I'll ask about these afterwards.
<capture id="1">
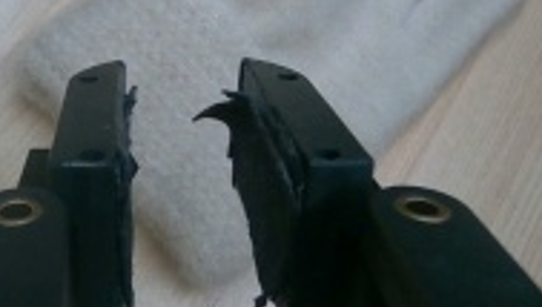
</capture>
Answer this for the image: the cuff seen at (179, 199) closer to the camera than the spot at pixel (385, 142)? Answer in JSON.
{"result": true}
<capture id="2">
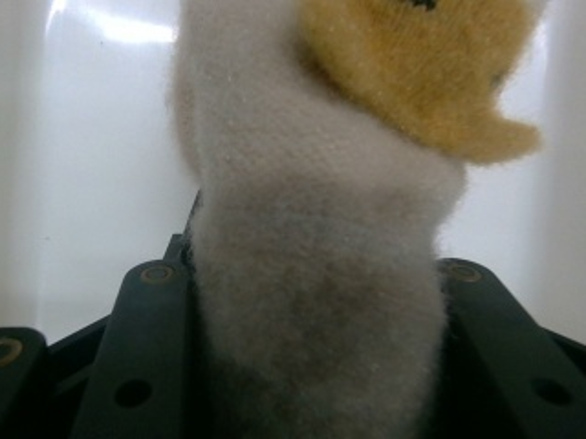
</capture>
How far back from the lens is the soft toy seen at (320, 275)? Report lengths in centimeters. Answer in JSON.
{"result_cm": 6.5}
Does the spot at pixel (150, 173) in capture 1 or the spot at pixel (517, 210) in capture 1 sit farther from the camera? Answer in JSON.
{"result": "spot at pixel (517, 210) in capture 1"}
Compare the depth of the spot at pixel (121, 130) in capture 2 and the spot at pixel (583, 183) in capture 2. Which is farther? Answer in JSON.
{"result": "spot at pixel (583, 183) in capture 2"}
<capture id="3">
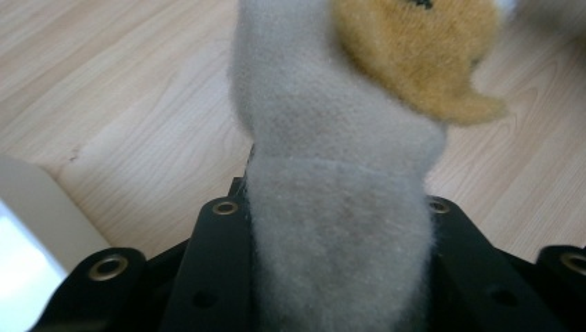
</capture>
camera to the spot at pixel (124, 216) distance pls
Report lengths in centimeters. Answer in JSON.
{"result_cm": 22.6}
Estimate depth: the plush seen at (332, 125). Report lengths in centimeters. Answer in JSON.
{"result_cm": 6.7}
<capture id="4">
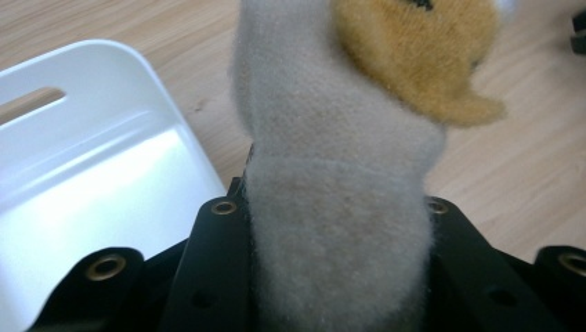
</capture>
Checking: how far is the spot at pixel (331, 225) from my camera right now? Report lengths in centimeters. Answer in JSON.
{"result_cm": 6.4}
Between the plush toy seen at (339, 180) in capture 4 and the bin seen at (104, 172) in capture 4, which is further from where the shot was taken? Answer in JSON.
{"result": "bin"}
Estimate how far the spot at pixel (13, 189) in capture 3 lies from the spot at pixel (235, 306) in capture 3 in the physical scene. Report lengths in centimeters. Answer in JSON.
{"result_cm": 18.1}
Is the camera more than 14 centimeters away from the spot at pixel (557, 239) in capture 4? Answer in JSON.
{"result": true}
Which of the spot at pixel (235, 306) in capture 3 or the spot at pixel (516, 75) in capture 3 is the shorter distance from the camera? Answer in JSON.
{"result": "spot at pixel (235, 306) in capture 3"}
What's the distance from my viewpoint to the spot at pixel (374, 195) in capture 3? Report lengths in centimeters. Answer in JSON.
{"result_cm": 6.4}
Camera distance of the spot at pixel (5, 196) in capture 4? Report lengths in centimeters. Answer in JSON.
{"result_cm": 25.0}
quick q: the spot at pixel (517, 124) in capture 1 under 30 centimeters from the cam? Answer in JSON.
{"result": true}
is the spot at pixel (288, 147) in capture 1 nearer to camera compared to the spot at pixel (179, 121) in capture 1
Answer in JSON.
{"result": true}
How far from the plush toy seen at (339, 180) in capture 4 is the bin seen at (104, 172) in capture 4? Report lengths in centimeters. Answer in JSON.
{"result_cm": 26.2}
